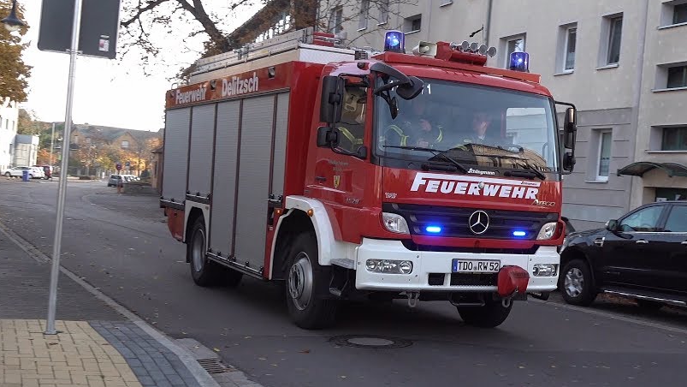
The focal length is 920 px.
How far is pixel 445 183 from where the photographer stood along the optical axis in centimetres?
919

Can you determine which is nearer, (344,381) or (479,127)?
(344,381)

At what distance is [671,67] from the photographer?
935 inches

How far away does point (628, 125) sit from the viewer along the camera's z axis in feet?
80.8

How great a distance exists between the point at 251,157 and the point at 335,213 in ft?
8.06

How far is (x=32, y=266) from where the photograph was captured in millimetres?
14329

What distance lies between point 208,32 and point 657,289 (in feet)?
68.8

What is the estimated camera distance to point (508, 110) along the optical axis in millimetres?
9773

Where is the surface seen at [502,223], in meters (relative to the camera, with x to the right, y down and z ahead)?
(1.67, 0.32, 9.52)

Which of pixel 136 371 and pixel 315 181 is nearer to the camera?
pixel 136 371

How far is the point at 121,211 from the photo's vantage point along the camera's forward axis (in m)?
37.8

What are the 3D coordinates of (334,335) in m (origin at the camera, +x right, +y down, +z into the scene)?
(-0.09, 1.51, 9.81)

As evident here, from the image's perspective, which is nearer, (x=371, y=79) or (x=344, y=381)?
(x=344, y=381)

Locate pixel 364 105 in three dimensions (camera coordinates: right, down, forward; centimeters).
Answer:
(21, -90, 940)

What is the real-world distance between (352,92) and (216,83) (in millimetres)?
4364

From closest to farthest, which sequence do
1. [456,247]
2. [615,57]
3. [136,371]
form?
[136,371]
[456,247]
[615,57]

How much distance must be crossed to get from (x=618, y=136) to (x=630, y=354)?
53.6 ft

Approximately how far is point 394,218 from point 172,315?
324cm

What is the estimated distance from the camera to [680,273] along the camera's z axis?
1291cm

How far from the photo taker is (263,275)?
35.6ft

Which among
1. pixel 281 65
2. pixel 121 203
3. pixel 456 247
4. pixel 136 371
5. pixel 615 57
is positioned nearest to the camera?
pixel 136 371

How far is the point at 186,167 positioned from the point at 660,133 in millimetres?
14382

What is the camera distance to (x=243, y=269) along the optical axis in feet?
38.5
